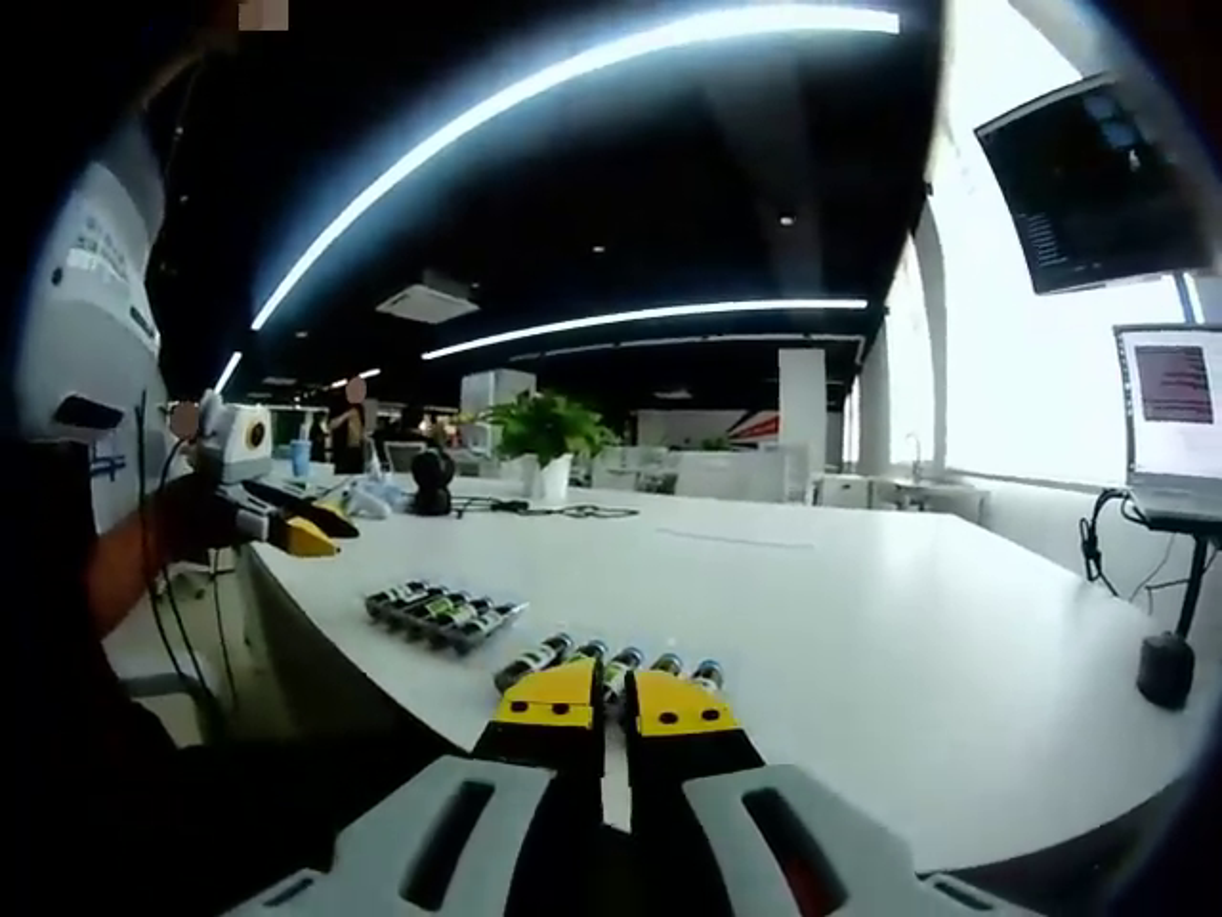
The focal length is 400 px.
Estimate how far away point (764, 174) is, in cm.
214.0
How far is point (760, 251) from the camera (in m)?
3.134
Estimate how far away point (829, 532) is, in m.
0.716
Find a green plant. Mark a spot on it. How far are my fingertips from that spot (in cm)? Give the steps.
Where the fingertips would meet: at (663, 634), depth ≈ 12.8 cm
Green plant: at (545, 425), depth ≈ 109.8 cm
Forward = object depth − fingertip depth = 109.8 − 12.8 = 97.0 cm
Right of the fingertips ≈ -24.7 cm
Down from the fingertips ≈ -17.9 cm
Straight-line distance = √(forward² + right² + down²) = √(97.0² + (-24.7)² + (-17.9)²) = 101.7 cm
